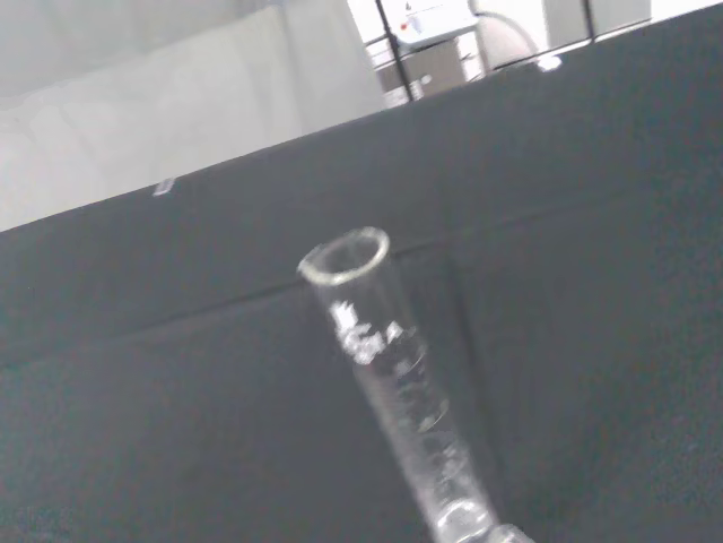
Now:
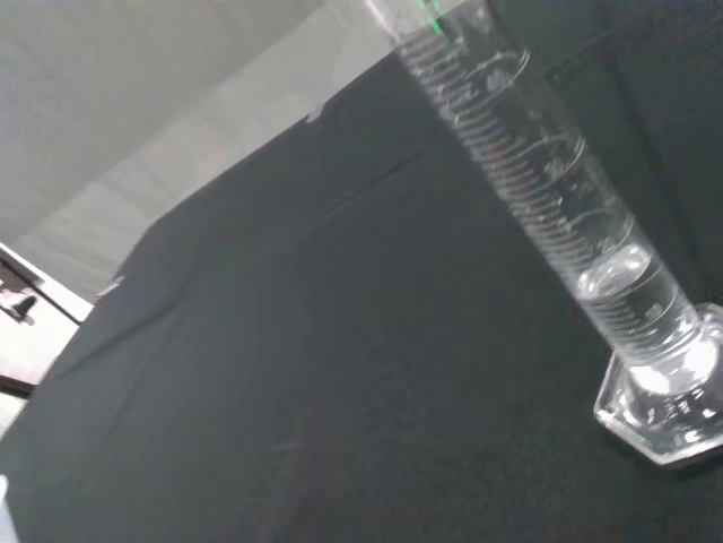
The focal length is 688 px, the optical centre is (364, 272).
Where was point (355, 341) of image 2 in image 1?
[210, 475]
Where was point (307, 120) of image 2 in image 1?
[154, 192]
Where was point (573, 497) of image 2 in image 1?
out of view
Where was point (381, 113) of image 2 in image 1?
[240, 220]
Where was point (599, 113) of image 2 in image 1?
[438, 310]
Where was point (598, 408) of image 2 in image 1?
out of view
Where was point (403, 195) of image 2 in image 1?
[262, 326]
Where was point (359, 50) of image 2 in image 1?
[199, 94]
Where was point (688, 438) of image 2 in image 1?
out of view
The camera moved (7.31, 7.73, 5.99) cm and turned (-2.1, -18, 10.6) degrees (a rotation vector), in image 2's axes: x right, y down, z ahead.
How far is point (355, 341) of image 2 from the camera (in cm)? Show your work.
Match in image 1: (210, 475)
Lens distortion: small
Corrected for the turn = (210, 475) rotated by (2.1, 18, -10.6) degrees = (465, 450)
Shift in x = 465 - 355 = 110 px
Pixels from centre = 465 - 364 = 101 px
Depth = (focal length * move right - pixels from centre * move ahead) / shift = (688 * 7.31 - 101 * 5.99) / 110 = (5029.28 - 604.99) / 110 = 4424.29 / 110 = 40.2 cm
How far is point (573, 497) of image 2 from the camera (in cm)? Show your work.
Match in image 1: out of view, so can't triangulate
Estimated depth: about 23.0 cm
